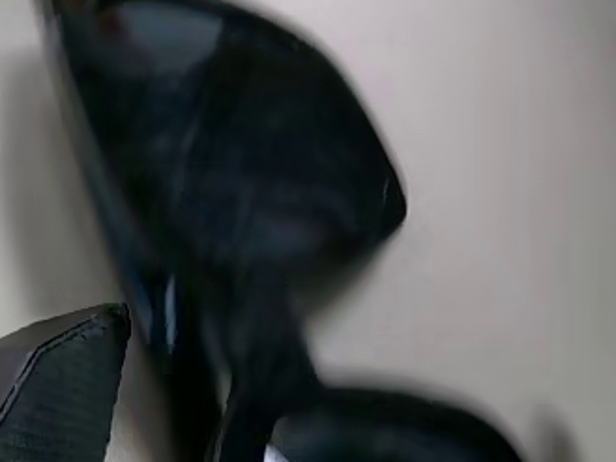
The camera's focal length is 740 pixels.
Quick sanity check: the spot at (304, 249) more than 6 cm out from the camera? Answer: Yep.
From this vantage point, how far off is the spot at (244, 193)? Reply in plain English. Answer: Relative to the camera, the spot at (244, 193) sits at a depth of 10.6 cm.
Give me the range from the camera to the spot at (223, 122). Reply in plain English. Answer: The estimated depth of the spot at (223, 122) from the camera is 11.2 cm.
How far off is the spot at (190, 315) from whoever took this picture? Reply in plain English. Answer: The camera is separated from the spot at (190, 315) by 9.6 cm.
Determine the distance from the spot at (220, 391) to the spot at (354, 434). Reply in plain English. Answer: The spot at (354, 434) lies at a distance from the spot at (220, 391) of about 1.8 cm.
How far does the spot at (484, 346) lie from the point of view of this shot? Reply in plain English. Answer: The spot at (484, 346) lies at roughly 11.4 cm from the camera.
